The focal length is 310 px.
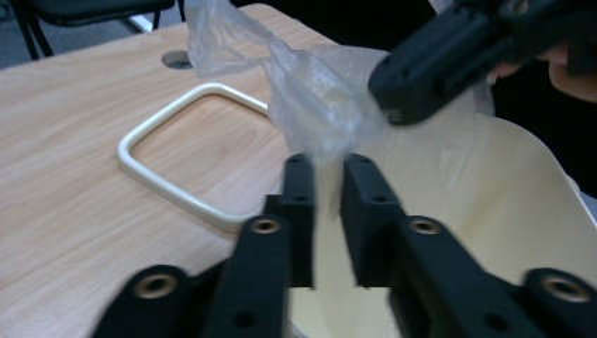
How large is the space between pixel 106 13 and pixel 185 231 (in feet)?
2.787

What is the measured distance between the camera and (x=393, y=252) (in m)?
0.078

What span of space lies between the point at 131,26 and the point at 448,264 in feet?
6.068

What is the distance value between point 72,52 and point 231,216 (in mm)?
325

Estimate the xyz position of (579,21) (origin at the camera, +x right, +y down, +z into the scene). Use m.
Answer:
(0.086, -0.045, 0.093)

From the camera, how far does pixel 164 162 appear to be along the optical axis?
303 mm

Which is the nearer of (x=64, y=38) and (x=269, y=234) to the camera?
(x=269, y=234)

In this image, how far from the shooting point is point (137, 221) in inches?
10.14

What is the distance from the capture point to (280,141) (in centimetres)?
35.2

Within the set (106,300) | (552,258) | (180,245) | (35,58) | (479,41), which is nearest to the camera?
(479,41)

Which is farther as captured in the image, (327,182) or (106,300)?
(106,300)

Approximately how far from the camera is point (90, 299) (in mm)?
214

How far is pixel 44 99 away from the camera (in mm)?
328

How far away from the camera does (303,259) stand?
0.080m

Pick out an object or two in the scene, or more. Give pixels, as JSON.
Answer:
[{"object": "cream rounded-rectangular ring", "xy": [185, 197]}]

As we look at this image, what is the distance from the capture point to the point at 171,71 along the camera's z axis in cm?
40.1

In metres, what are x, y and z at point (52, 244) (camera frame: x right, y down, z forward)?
(-0.189, 0.058, 0.233)

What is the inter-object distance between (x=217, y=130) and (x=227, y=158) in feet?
0.144
